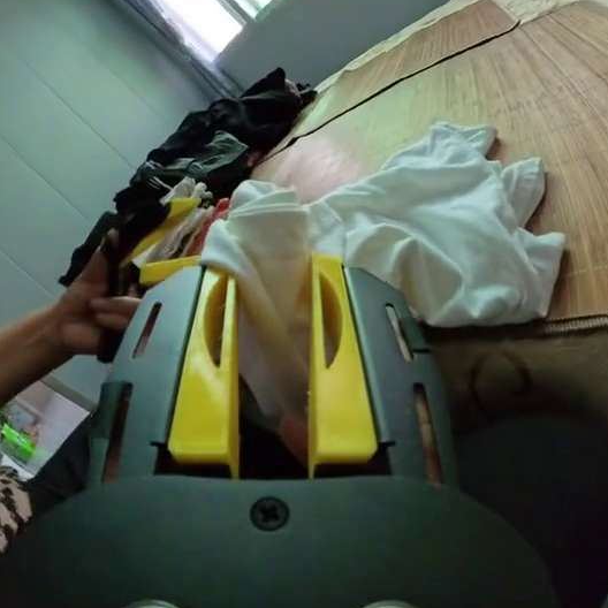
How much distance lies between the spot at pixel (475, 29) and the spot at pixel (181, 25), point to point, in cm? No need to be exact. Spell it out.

Three hundred twenty centimetres

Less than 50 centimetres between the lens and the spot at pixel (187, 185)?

No

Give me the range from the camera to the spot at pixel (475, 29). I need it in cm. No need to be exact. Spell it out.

Seventy-one centimetres

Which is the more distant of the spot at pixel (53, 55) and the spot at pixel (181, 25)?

The spot at pixel (181, 25)

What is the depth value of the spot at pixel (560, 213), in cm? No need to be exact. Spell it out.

Twenty-five centimetres

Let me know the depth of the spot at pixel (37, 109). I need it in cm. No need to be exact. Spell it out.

One hundred seventy-eight centimetres

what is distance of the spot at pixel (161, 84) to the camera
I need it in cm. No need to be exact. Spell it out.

Two hundred fifty-nine centimetres

